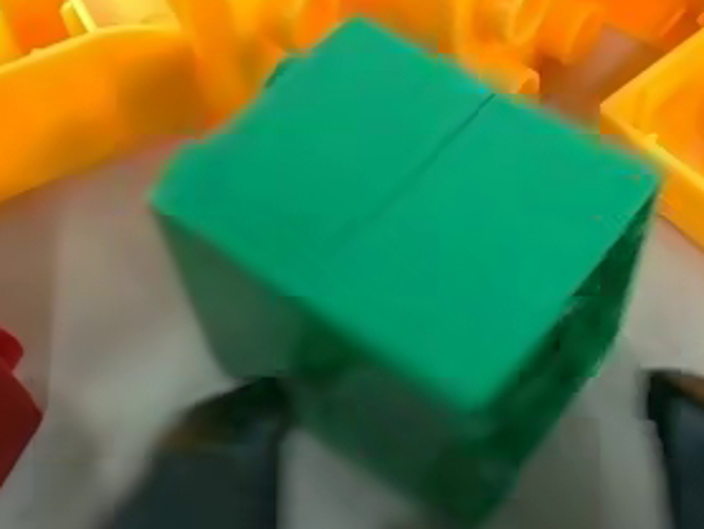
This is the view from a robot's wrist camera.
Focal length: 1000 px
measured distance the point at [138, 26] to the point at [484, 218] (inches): 2
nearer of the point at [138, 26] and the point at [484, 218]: point at [484, 218]
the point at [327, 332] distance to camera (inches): 4
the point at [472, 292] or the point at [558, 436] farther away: point at [558, 436]
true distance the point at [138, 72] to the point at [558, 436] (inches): 3
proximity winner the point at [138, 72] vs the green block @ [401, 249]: green block @ [401, 249]
